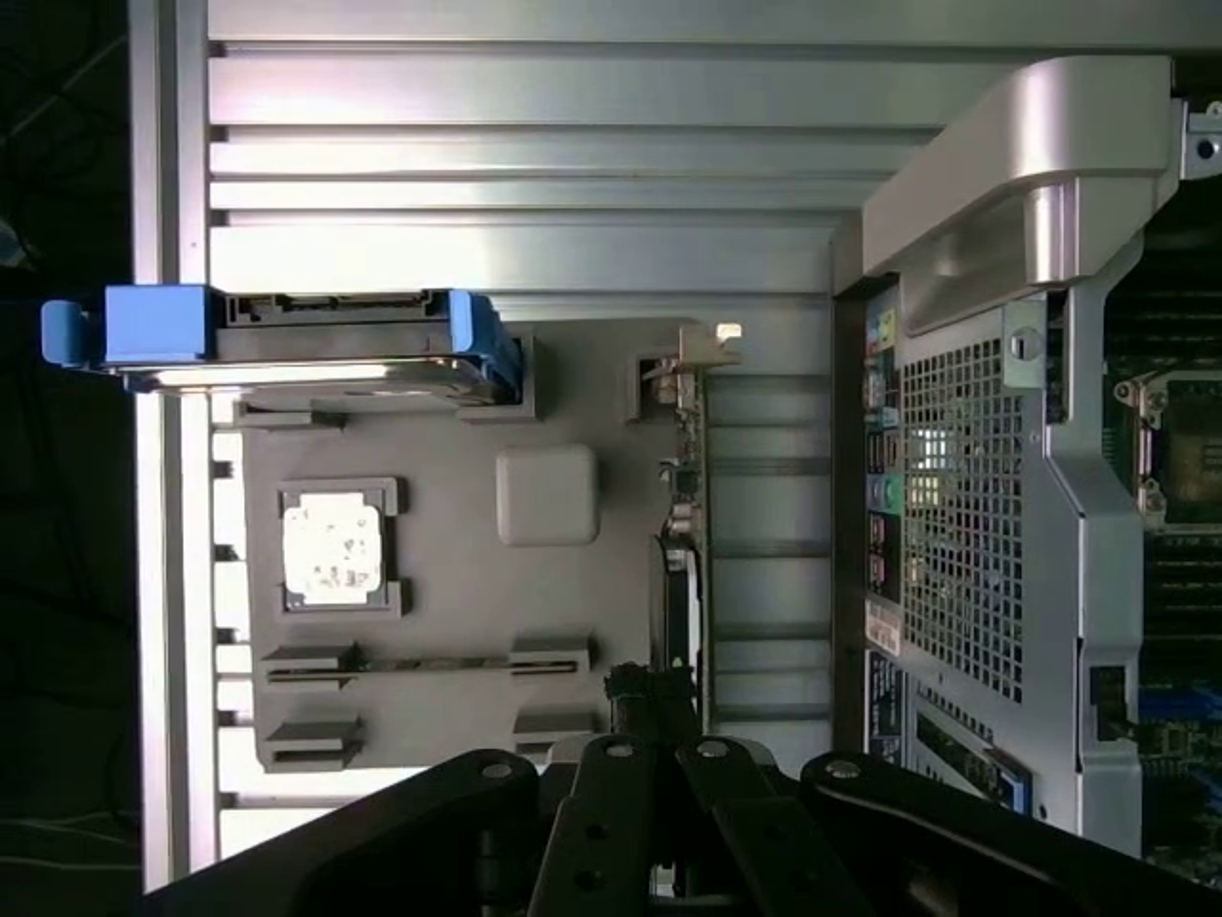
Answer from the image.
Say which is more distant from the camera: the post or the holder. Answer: the holder
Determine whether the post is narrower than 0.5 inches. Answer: no
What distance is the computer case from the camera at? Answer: ~10.1 inches
